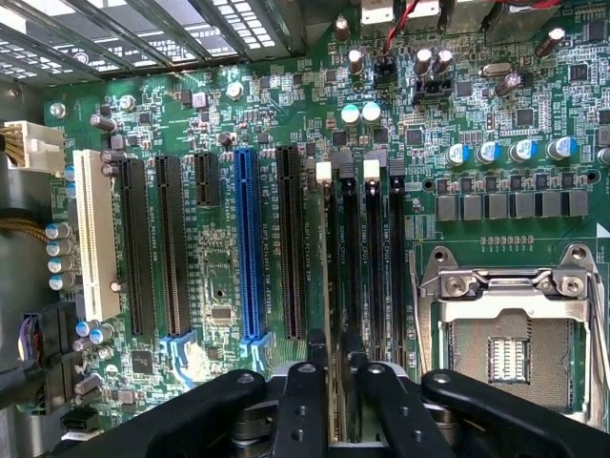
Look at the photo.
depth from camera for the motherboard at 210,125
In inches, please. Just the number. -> 7.3
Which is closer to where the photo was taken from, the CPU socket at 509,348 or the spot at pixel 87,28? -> spot at pixel 87,28
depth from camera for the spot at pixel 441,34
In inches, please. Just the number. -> 6.4
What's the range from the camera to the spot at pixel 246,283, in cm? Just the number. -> 17.7
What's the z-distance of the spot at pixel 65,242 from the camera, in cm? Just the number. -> 19.9
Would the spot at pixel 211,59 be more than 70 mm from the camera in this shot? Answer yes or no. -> Yes
